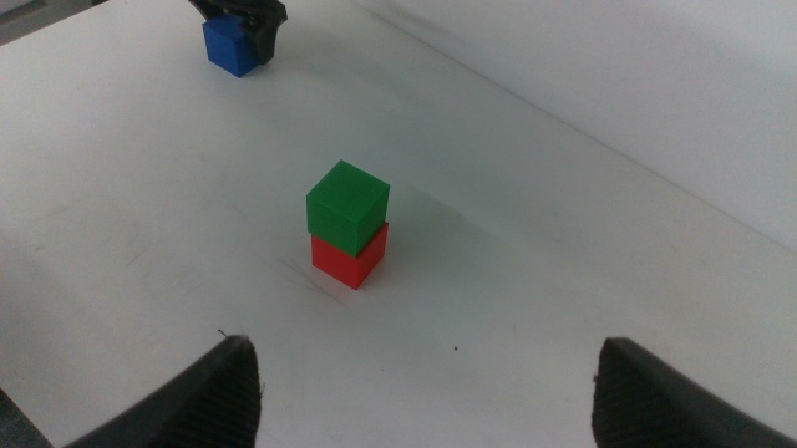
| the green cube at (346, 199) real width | 0.066 m |
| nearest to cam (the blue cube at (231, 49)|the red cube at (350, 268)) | the red cube |
